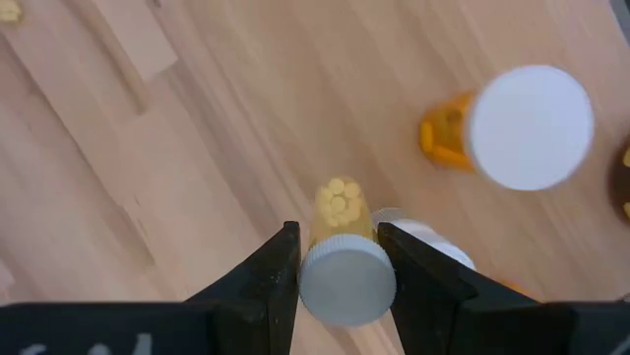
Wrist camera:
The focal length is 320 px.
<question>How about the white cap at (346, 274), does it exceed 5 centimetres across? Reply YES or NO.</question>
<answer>NO.</answer>
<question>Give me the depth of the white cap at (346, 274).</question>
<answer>Around 0.083 metres.</answer>
